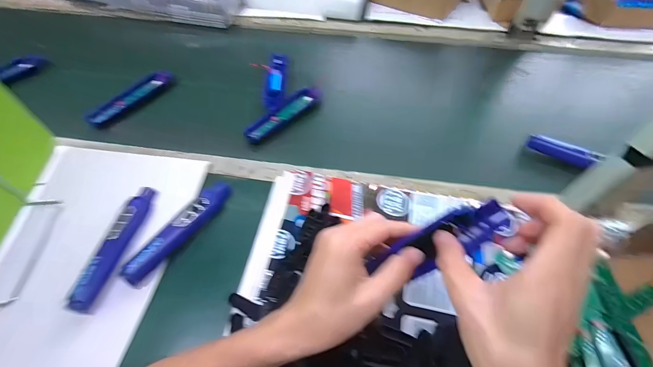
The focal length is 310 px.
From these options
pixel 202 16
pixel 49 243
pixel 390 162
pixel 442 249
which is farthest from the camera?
pixel 390 162

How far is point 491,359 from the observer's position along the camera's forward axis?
7.85 inches

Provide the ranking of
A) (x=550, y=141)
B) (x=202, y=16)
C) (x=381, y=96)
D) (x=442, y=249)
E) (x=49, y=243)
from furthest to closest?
(x=381, y=96), (x=202, y=16), (x=550, y=141), (x=49, y=243), (x=442, y=249)

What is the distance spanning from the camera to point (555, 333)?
0.19 m

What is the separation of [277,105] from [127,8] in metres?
0.49

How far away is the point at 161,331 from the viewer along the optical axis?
37.5 centimetres

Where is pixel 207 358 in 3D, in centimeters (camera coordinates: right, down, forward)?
(-9.5, 13.9, 24.8)

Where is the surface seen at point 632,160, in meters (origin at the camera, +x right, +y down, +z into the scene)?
(0.351, -0.026, 0.358)

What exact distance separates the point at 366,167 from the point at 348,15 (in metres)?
0.44

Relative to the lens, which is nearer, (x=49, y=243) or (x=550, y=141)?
(x=49, y=243)

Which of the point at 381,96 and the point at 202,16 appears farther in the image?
the point at 381,96

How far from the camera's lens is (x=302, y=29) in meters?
0.75

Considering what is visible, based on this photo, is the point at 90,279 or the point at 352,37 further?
the point at 352,37

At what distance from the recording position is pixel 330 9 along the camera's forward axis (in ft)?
2.47

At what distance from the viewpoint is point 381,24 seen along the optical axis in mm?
751

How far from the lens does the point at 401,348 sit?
12.81 inches

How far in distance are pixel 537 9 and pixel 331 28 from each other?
435mm

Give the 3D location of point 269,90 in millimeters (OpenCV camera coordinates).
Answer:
(-108, -177, 595)

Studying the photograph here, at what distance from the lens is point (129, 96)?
59.3 cm

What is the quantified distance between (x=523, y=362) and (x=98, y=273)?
436mm

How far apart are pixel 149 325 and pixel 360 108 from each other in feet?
2.40

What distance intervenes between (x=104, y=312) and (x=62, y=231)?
152mm

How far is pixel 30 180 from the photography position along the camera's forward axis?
452mm
